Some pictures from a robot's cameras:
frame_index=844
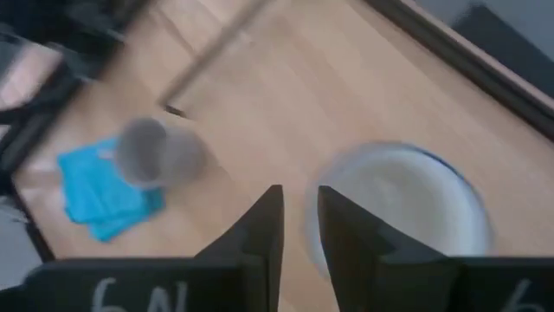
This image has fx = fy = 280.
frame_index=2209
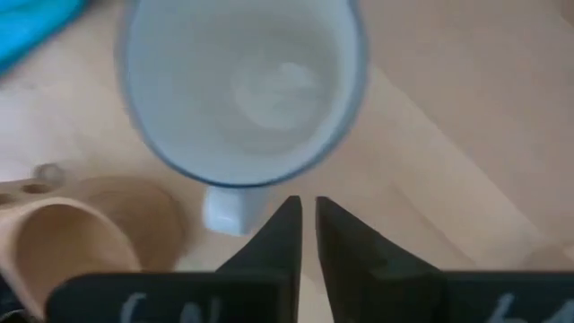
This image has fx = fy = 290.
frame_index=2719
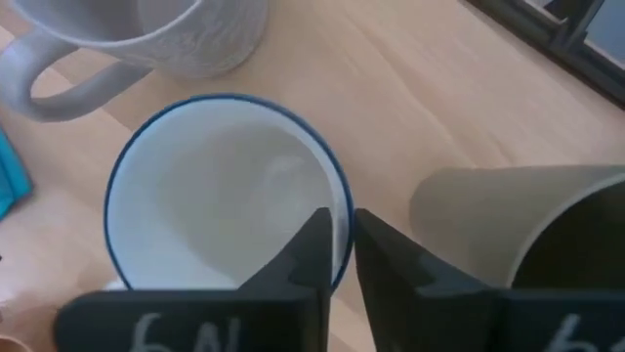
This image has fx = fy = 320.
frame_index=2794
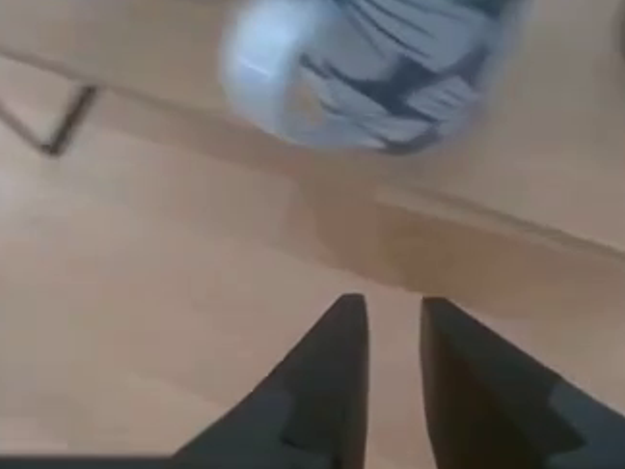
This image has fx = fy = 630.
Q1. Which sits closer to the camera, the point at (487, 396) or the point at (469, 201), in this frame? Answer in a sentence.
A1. I'd say the point at (487, 396).

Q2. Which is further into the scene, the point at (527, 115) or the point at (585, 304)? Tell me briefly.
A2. The point at (585, 304).

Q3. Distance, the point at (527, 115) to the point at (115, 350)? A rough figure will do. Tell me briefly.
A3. Approximately 271 mm.

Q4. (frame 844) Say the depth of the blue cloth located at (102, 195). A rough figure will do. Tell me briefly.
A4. About 508 mm.

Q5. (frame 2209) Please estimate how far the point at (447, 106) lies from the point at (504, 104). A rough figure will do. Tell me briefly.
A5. Around 34 mm.

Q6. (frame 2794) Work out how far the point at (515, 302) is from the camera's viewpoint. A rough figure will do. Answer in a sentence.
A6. The depth is 352 mm.

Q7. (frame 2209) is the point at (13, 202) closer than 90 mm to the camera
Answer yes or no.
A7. No.

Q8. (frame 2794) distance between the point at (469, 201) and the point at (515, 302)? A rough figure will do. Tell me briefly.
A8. approx 150 mm

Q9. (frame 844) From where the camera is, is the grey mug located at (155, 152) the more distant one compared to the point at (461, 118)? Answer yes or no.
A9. Yes.

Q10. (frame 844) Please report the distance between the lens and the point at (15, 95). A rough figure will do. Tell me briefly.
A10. Somewhere near 624 mm.

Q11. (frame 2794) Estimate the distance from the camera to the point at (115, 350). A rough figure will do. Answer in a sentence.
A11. That's 378 mm.

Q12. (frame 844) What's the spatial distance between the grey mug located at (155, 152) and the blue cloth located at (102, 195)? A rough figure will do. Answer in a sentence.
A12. My estimate is 138 mm.

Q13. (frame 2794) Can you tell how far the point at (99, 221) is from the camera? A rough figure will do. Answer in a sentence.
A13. It's roughly 408 mm from the lens.

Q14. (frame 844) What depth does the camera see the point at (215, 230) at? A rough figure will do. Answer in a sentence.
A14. I'd say 449 mm.

